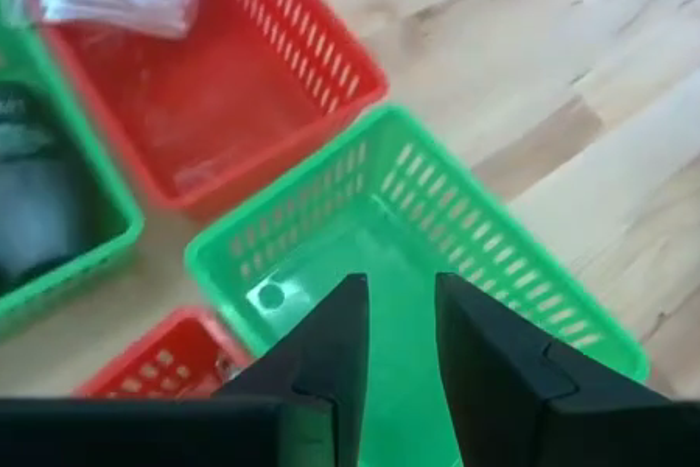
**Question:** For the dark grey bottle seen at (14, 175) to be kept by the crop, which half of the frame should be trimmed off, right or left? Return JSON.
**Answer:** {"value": "right"}

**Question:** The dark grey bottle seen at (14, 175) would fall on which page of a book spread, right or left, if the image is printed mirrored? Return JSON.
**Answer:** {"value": "right"}

